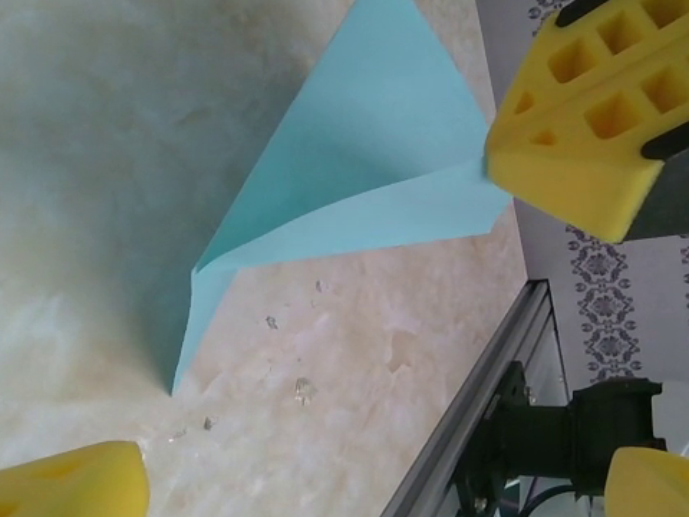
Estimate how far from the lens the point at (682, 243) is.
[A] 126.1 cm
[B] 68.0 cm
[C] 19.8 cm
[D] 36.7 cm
B
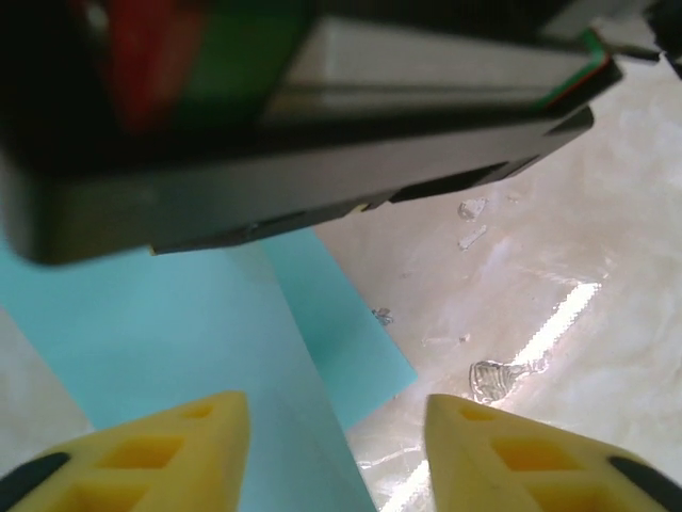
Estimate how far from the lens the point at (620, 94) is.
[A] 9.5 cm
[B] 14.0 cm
B
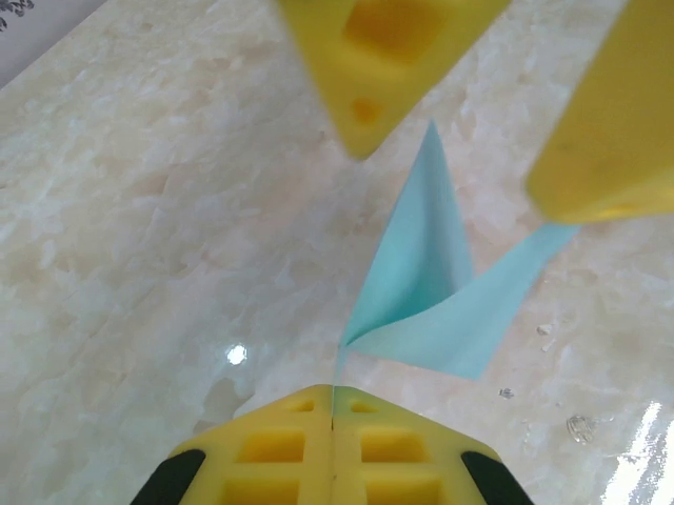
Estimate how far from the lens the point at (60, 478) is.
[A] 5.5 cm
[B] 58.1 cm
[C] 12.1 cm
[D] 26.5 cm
D
